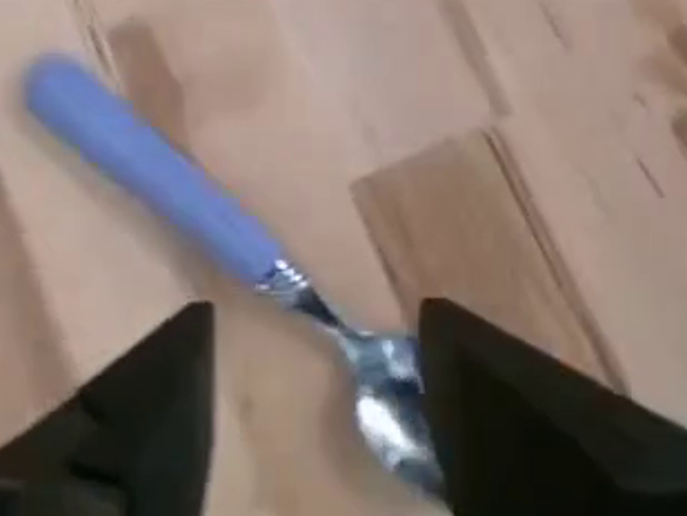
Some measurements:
Q: Can you tell how far the point at (274,170) is from the camera? (in centimetres) Format: JSON
A: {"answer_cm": 18.2}
Q: depth of the point at (476,3)
(in centimetres) Format: JSON
A: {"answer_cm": 17.5}
Q: Is the point at (167,270) less than 10 centimetres away from where the picture was taken? Format: JSON
A: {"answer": false}
